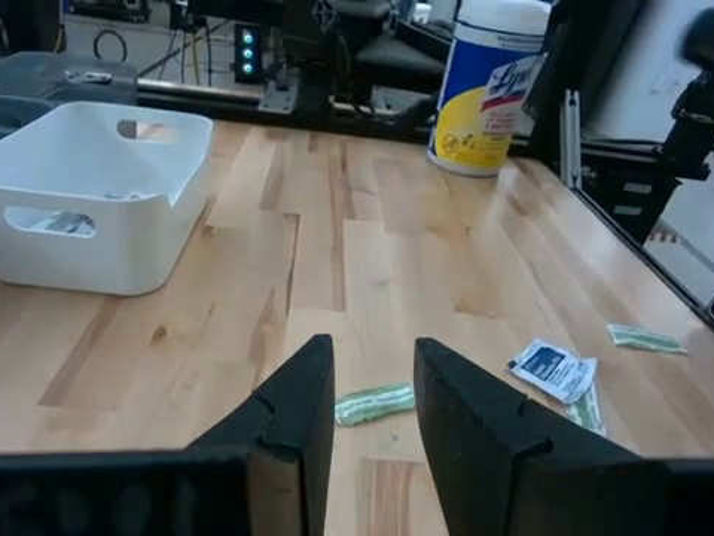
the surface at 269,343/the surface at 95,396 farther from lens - the surface at 269,343
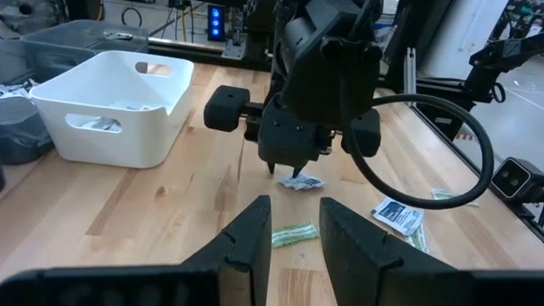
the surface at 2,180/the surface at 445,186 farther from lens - the surface at 445,186
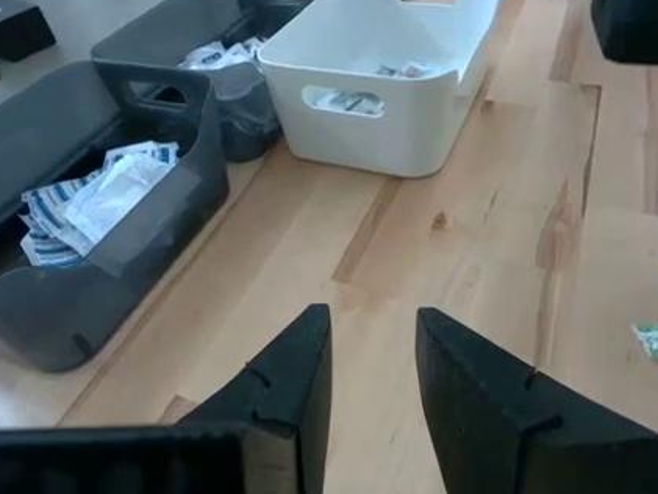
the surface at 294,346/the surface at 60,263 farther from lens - the surface at 60,263
